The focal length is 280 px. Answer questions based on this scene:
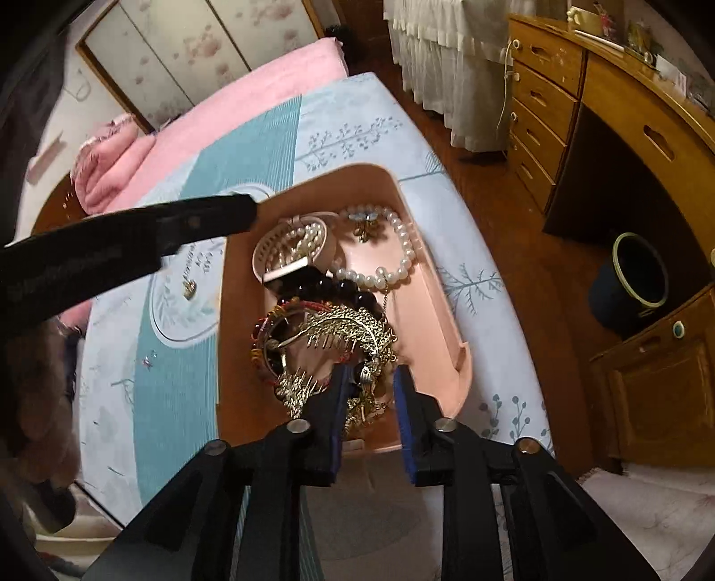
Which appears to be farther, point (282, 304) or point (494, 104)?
point (494, 104)

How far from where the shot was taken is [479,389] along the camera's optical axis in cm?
14.5

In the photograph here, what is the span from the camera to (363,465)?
0.145m

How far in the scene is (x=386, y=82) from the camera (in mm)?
1616

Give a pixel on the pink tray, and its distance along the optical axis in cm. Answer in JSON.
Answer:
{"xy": [415, 286], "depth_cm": 17.9}

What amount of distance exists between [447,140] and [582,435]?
1407 millimetres

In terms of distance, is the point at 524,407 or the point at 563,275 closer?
the point at 524,407

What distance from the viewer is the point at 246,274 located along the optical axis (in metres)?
0.192

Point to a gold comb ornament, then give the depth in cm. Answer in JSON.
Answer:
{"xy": [353, 331], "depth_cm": 15.9}

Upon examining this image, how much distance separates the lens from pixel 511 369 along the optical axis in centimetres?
14.4

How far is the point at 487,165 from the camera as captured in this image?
3.432 feet

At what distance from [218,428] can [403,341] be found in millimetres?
120

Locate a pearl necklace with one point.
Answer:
[397, 250]

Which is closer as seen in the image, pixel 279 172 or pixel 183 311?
pixel 183 311

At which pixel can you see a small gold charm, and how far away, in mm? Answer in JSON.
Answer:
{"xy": [190, 288], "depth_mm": 242}

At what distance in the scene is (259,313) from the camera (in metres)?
0.194

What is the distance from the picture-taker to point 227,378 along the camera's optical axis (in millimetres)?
142

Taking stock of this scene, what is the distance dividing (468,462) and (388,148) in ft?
0.905

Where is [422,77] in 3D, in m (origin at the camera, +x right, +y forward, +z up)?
(0.291, 1.073, 1.251)

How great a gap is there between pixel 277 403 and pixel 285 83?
1.200 m

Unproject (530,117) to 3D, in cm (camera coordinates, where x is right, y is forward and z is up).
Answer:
(53.7, 62.4, 63.0)
